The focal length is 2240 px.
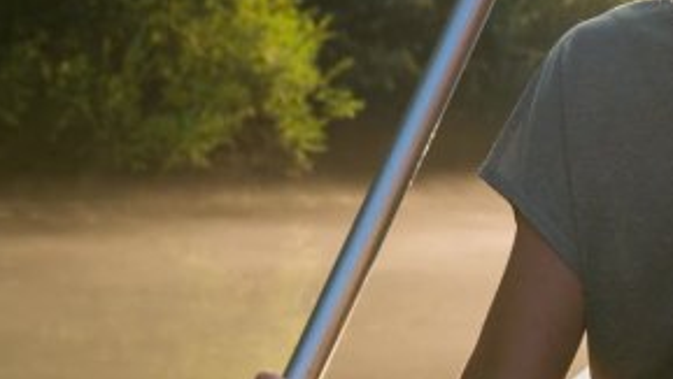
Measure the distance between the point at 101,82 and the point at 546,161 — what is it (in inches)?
556

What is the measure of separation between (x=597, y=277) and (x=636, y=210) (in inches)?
2.3

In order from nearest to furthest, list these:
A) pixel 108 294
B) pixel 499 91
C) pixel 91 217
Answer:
pixel 108 294, pixel 91 217, pixel 499 91

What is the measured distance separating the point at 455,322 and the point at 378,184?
973 centimetres

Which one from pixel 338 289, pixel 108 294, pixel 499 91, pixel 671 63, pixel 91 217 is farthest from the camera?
pixel 499 91

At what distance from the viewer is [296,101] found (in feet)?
55.0

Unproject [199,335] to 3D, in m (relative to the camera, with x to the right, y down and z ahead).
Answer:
(-0.69, 0.74, 11.35)

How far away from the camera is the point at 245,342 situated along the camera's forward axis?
433 inches

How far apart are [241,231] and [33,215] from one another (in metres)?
1.40

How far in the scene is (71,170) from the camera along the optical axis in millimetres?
15982

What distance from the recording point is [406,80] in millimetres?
20377

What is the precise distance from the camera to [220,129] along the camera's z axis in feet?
52.7

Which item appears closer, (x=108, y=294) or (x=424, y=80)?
(x=424, y=80)

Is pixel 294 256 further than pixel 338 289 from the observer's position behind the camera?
Yes

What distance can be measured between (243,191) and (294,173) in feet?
2.54

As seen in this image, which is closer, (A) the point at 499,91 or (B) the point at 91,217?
(B) the point at 91,217

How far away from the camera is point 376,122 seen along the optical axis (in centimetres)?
2115

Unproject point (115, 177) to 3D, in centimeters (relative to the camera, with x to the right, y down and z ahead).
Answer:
(-157, -8, 1612)

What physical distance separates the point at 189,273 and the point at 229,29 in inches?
122

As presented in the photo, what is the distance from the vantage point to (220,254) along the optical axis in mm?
14098

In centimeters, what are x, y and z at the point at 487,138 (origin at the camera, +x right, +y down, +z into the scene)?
(148, -50, 2192)

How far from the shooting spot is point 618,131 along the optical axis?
159cm

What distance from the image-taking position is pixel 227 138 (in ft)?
53.9
